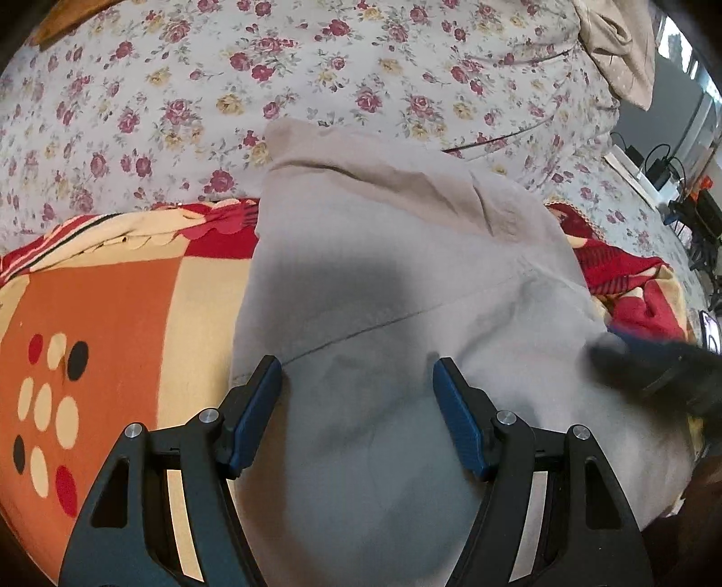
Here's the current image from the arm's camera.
Operator: If I'm looking through this camera, how far away is the point at [280, 67]? Tell me briefly.
Robot: About 0.201 metres from the camera.
Operator: Quick one: depth of the point at [247, 393]? Tell me briefly.
Robot: That's 0.086 metres.
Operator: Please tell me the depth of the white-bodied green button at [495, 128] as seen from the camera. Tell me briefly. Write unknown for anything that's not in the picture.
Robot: unknown
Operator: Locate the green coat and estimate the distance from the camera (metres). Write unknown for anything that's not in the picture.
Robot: unknown
Operator: Camera-to-large beige-grey garment at [392, 280] range? Tell me briefly. Write unknown for anything that's not in the picture.
Robot: 0.140 metres from the camera.
Operator: Please report the distance between the lens and the floral bedsheet at [316, 72]. Tell me briefly. Write unknown for anything that's not in the picture.
Robot: Depth: 0.212 metres.
